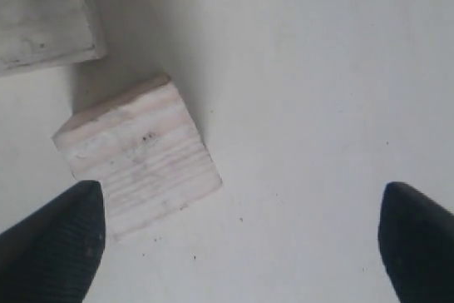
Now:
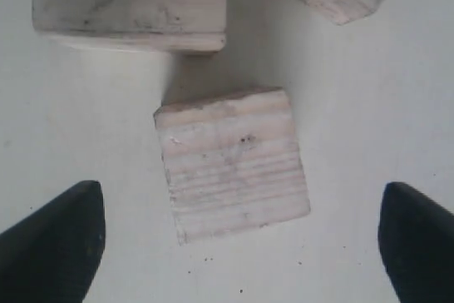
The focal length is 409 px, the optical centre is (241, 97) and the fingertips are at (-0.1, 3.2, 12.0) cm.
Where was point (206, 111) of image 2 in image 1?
[102, 121]
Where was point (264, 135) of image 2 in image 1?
[163, 128]
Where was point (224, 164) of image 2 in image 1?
[133, 165]
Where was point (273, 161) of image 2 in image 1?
[177, 149]
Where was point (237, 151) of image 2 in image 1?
[142, 149]
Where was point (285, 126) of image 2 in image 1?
[180, 115]
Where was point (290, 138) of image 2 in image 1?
[189, 125]
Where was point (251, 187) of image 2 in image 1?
[164, 178]
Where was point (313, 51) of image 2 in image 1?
[205, 25]
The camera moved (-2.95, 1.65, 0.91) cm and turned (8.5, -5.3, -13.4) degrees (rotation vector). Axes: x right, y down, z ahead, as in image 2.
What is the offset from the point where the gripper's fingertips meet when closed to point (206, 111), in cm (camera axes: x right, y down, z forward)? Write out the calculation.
In image 1: (102, 121)
Lens distortion: small
Corrected for the turn = (102, 121) rotated by (-8.5, 5.3, 13.4) degrees = (132, 152)
Disparity in x = 132 - 206 = -74 px
Pixels from centre = 132 - 241 = -109 px
Depth = (focal length * move right - pixels from centre * move ahead) / disparity = (409 * (-2.95) - (-109) * 0.91) / (-74) = (-1206.55 - (-99.19)) / (-74) = -1107.36 / (-74) = 15.0 cm
Right of the camera = (x - centre x) * depth / focal length = (206 - 241) * 15.0 / 409 = -1.3 cm
Down from the camera = (y - centre y) * depth / focal length = (111 - 97) * 15.0 / 409 = 0.5 cm
Offset = (right, down, depth) - fingertips = (-1.3, 0.5, 15.0) - (-0.1, 3.2, 12.0) = (-1.2, -2.7, 3.0) cm
Is that point where the fingertips would close? no
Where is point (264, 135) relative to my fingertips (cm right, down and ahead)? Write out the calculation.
In image 1: (163, 128)
Lens distortion: small
Corrected for the turn = (163, 128) rotated by (-8.5, 5.3, 13.4) degrees = (188, 174)
Disparity in x = 188 - 264 = -76 px
Pixels from centre = 188 - 241 = -53 px
Depth = (focal length * move right - pixels from centre * move ahead) / disparity = (409 * (-2.95) - (-53) * 0.91) / (-76) = (-1206.55 - (-48.23)) / (-76) = -1158.32 / (-76) = 15.2 cm
Right of the camera = (x - centre x) * depth / focal length = (264 - 241) * 15.2 / 409 = 0.9 cm
Down from the camera = (y - centre y) * depth / focal length = (135 - 97) * 15.2 / 409 = 1.4 cm
Offset = (right, down, depth) - fingertips = (0.9, 1.4, 15.2) - (-0.1, 3.2, 12.0) = (1.0, -1.8, 3.2) cm
Is that point where the fingertips would close? no
